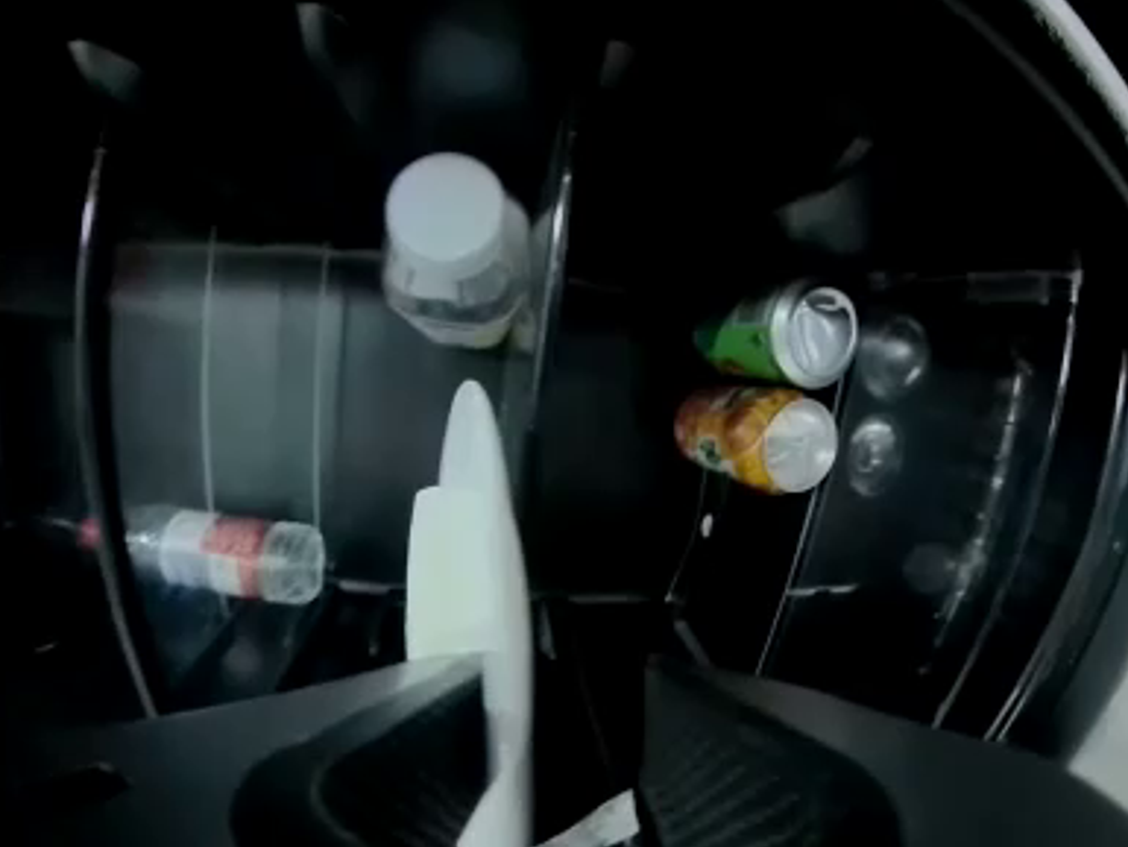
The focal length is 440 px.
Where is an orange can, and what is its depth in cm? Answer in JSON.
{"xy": [754, 435], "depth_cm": 23.4}
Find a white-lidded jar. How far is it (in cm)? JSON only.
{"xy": [452, 244], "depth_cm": 13.3}
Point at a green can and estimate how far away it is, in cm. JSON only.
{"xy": [777, 335], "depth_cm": 21.9}
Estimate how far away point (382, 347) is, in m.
0.32
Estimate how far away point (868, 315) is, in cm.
22.6
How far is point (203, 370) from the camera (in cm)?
30.1
